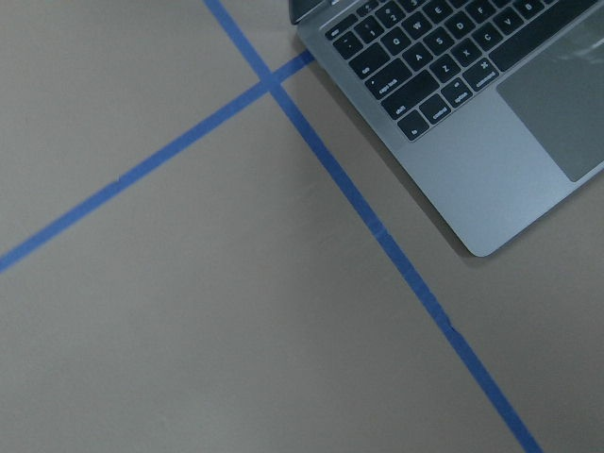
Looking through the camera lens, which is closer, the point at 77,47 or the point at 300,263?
the point at 300,263

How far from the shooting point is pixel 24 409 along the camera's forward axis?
0.30 metres

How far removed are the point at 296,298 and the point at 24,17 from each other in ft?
0.98

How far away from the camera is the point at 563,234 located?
0.995ft

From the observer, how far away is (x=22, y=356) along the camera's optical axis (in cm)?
30.8

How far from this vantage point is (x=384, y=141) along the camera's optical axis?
30.9cm

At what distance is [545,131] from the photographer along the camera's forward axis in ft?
1.01

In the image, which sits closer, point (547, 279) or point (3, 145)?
point (547, 279)

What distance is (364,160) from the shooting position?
31.3cm

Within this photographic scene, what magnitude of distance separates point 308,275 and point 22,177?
0.22 m

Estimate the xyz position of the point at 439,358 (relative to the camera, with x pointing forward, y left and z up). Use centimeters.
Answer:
(29.8, -9.3, -8.8)

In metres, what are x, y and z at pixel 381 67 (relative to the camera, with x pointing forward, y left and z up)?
(0.315, -0.057, 0.116)

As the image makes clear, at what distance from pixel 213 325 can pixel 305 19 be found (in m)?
0.23

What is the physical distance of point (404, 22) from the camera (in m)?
0.32

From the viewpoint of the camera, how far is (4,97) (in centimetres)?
32.7

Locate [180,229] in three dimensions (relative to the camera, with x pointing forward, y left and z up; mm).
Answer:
(313, 87, -1)

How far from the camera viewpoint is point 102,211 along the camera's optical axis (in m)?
0.32

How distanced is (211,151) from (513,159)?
0.701ft

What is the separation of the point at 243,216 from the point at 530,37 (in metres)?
0.24

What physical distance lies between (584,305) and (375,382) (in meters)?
0.15
